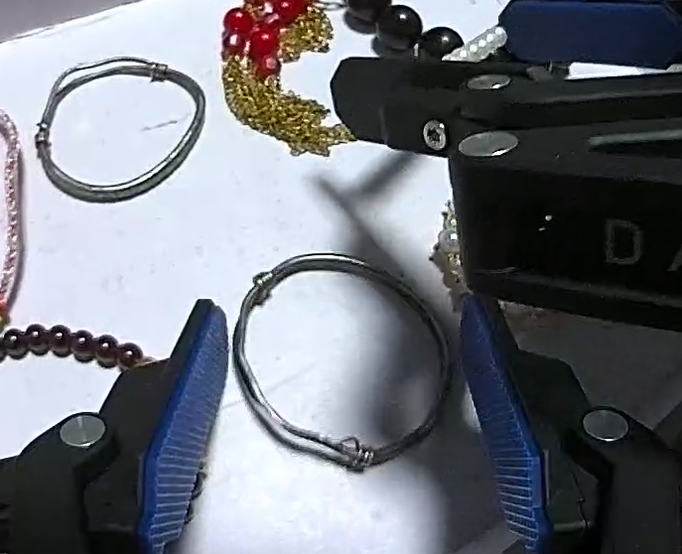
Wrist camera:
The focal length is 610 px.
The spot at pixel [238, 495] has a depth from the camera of 119 mm.
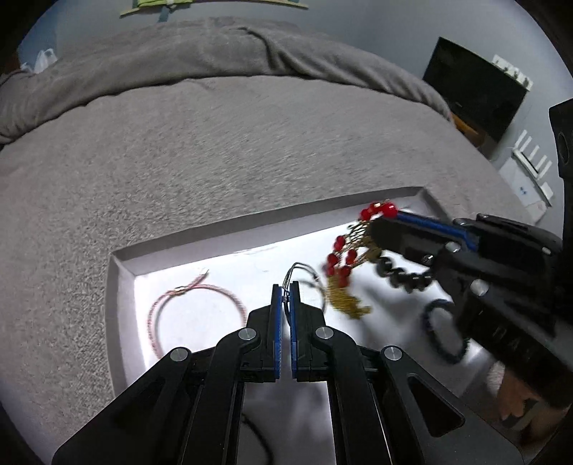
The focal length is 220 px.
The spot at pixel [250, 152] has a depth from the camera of 238 mm.
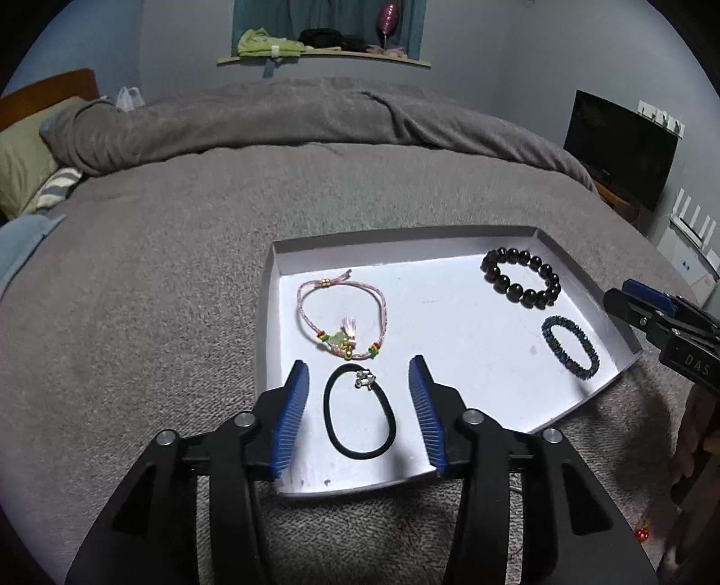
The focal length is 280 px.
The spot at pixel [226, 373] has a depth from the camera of 166 mm.
